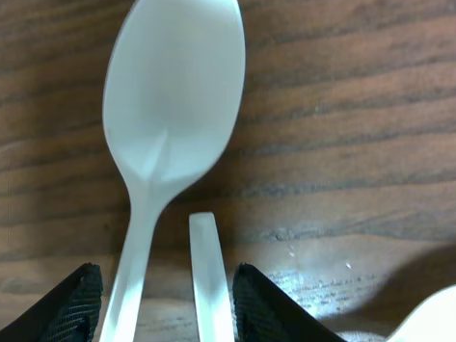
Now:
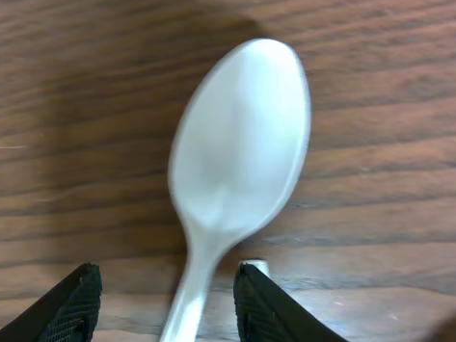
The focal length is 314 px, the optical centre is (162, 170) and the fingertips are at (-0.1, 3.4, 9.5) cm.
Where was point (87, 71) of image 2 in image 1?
[10, 14]
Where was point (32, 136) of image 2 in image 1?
out of view
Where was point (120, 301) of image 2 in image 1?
[65, 264]
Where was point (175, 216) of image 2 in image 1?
[117, 170]
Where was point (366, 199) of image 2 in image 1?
[319, 142]
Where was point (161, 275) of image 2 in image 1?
[105, 234]
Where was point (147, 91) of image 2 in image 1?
[76, 33]
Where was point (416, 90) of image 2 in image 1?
[371, 16]
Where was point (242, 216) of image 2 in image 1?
[183, 166]
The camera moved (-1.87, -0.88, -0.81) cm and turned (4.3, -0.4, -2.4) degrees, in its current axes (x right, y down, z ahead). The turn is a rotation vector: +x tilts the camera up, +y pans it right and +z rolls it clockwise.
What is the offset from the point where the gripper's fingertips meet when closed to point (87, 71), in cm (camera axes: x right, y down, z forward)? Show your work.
Same point in image 1: (10, 14)
Lens distortion: small
Without the rotation = (10, 14) rotated by (-4.3, 0.4, 2.4) degrees = (24, 37)
Parallax in x = 24 - 87 = -63 px
Pixels from centre = 24 - 162 = -138 px
Depth = (focal length * move right - pixels from centre * move ahead) / parallax = (314 * (-1.87) - (-138) * (-0.81)) / (-63) = (-587.18 - 111.78) / (-63) = -698.96 / (-63) = 11.1 cm
Right of the camera = (x - centre x) * depth / focal length = (87 - 162) * 11.1 / 314 = -2.7 cm
Down from the camera = (y - centre y) * depth / focal length = (71 - 170) * 11.1 / 314 = -3.5 cm
Offset = (right, down, depth) - fingertips = (-2.7, -3.5, 11.1) - (-0.1, 3.4, 9.5) = (-2.6, -6.9, 1.6) cm
Would closing now pinch that exact spot? no
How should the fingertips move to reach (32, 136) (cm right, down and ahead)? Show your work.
Same point in image 1: out of view, so can't triangulate
Estimated depth ~ 11.2 cm
Right of the camera = (x - centre x) * depth / focal length = (32 - 162) * 11.2 / 314 = -4.6 cm
Down from the camera = (y - centre y) * depth / focal length = (136 - 170) * 11.2 / 314 = -1.2 cm
Offset = (right, down, depth) - fingertips = (-4.6, -1.2, 11.2) - (-0.1, 3.4, 9.5) = (-4.5, -4.6, 1.7) cm
Would closing now pinch that exact spot? no
